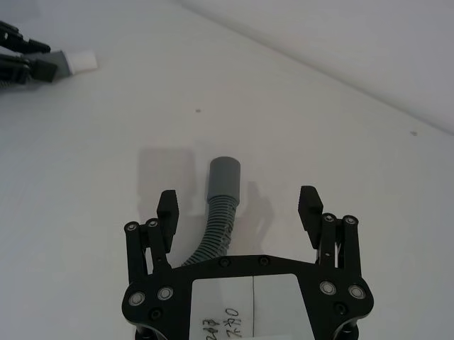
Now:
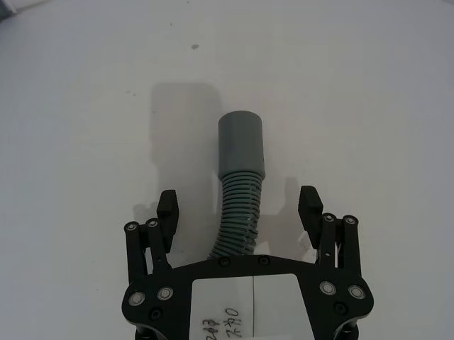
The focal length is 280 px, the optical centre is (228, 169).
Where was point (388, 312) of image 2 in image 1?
hidden
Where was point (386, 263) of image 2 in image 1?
hidden
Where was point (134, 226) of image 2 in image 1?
on the gripper
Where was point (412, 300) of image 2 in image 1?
hidden
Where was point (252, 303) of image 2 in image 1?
on the gripper
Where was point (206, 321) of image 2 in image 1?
on the gripper
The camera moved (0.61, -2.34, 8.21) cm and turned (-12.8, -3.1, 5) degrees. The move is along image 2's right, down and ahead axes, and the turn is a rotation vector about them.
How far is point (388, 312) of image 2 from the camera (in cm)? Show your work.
In image 1: hidden, so can't triangulate
Depth ≈ 17.4 cm
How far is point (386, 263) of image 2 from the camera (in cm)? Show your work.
In image 1: hidden, so can't triangulate
Depth ≈ 18.3 cm
